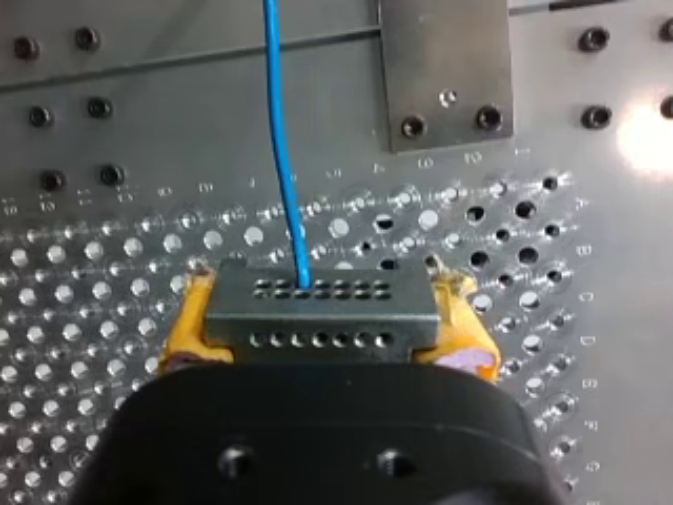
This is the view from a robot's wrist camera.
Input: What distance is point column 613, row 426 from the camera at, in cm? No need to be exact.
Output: about 29cm
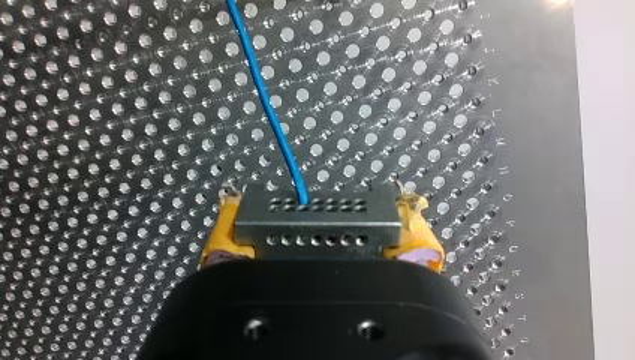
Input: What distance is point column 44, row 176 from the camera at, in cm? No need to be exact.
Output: about 37cm
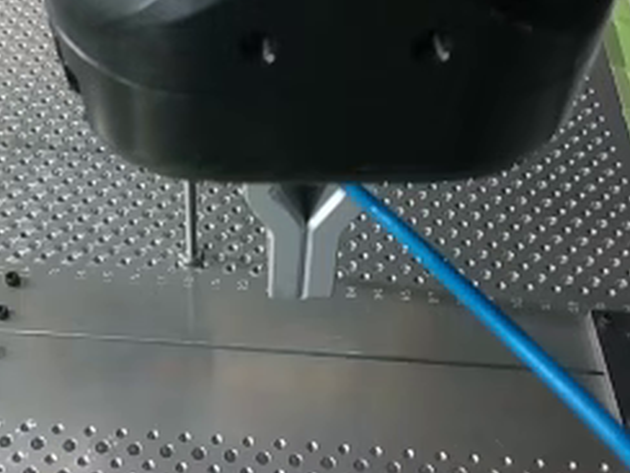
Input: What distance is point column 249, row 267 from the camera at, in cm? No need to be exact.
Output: about 59cm
